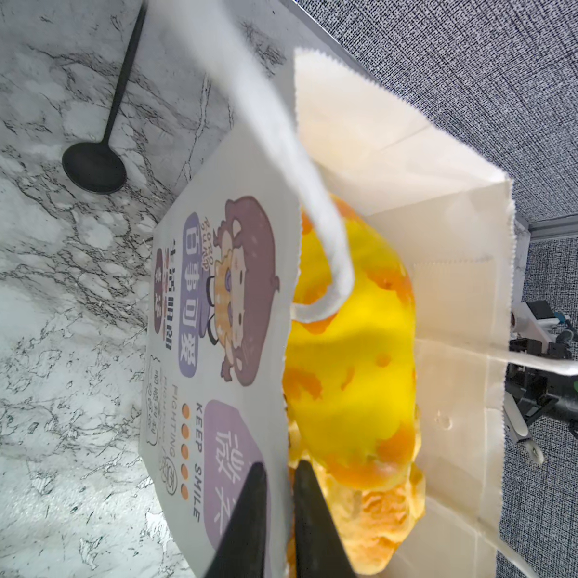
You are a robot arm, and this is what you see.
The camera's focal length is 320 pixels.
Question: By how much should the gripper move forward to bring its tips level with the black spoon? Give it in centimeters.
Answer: 24.2 cm from the fingertips.

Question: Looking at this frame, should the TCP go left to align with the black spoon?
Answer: yep

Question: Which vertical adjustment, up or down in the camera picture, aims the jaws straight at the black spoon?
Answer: Shift up, then it points at the black spoon.

